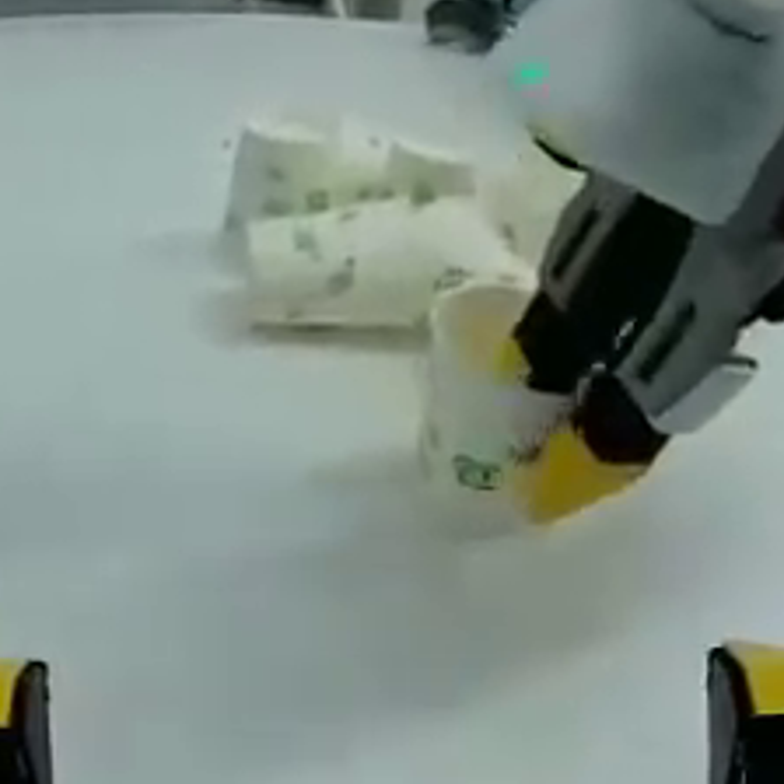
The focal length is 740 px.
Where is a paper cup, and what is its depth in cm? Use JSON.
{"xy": [488, 425], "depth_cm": 26.3}
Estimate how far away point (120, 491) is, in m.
0.280
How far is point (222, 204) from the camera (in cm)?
50.8
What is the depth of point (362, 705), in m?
0.221
